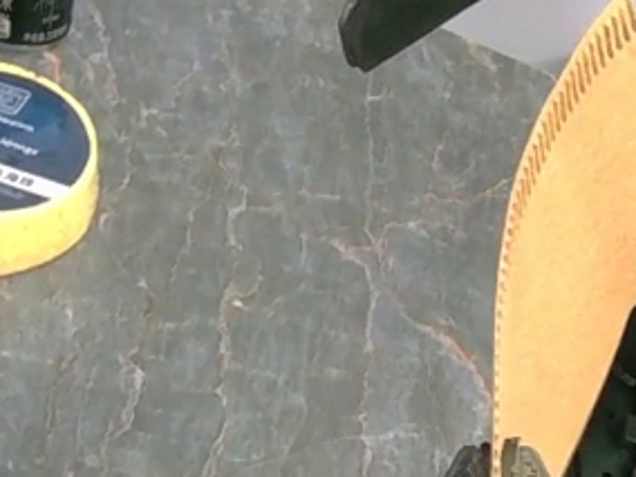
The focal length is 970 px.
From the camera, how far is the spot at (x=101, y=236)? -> From the viewpoint of this photo, the spot at (x=101, y=236) is 0.505m away.
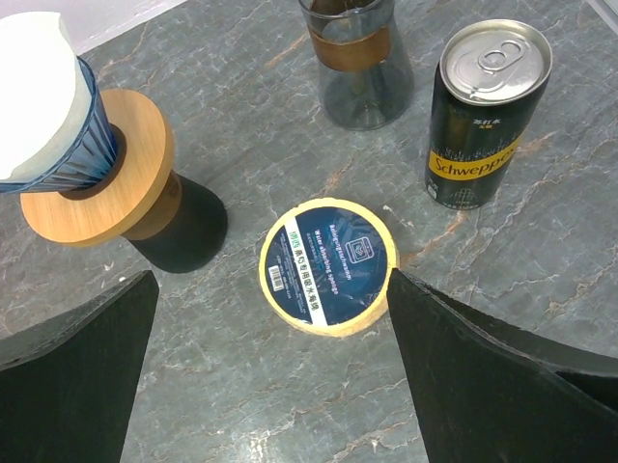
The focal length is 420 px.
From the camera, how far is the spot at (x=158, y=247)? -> From the viewpoint of this photo, the spot at (x=158, y=247) is 0.344m away.
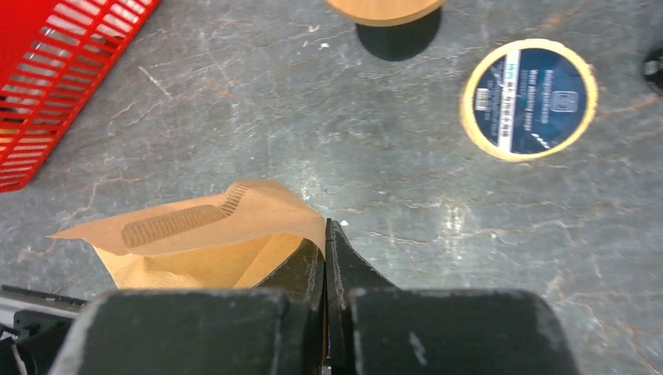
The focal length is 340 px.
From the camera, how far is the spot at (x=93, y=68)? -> From the viewpoint of this photo, the spot at (x=93, y=68) is 0.421m away.
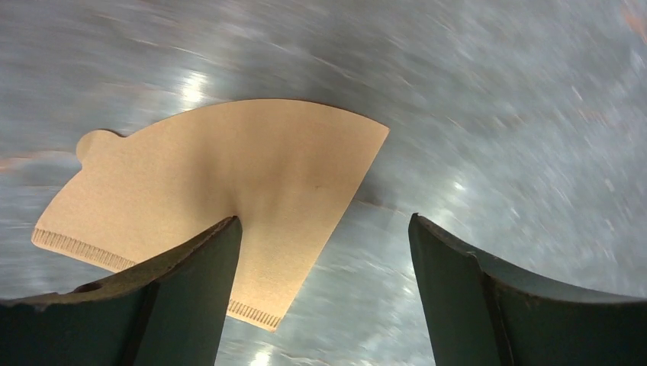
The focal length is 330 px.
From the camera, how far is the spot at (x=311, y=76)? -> From the viewpoint of this photo, the spot at (x=311, y=76) is 0.143m away.
